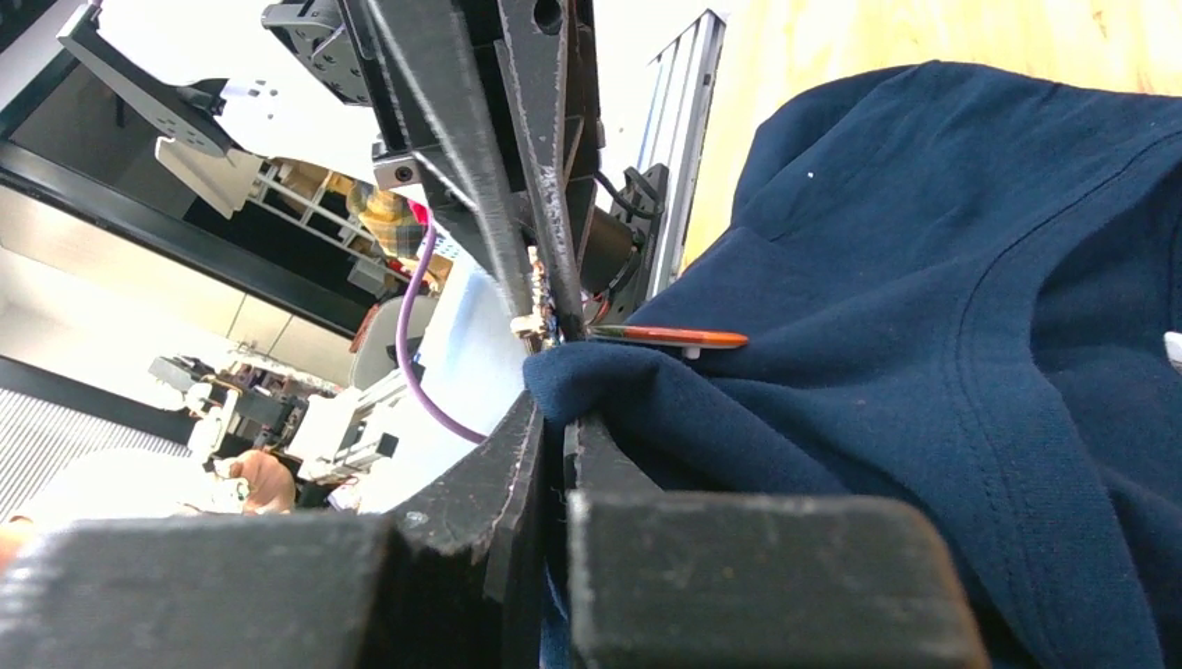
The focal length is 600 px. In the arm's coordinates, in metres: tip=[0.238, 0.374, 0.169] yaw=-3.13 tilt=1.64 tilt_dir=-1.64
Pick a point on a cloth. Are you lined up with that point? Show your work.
Cloth: at (1015, 291)
Where the gripper would land if lowered straight down: (848, 553)
Error right in the picture ~ 0.088 m
Error up in the picture ~ 0.040 m
Picture right, in the arm's axes = (cos(yaw), sin(yaw)) = (cos(-3.13), sin(-3.13)) = (-1.000, -0.012)
Picture up, in the arm's axes = (-sin(yaw), cos(yaw)) = (0.012, -1.000)
Move = error right * picture right + error up * picture up = 0.088 * (-1.000, -0.012) + 0.040 * (0.012, -1.000) = (-0.088, -0.041) m
New position = tip + move = (0.238, 0.374) + (-0.088, -0.041) = (0.150, 0.333) m
Distance to move = sqrt((-0.088)**2 + (-0.041)**2) = 0.097 m
Lined up (within 0.02 m)? 0.097 >= 0.02, so no
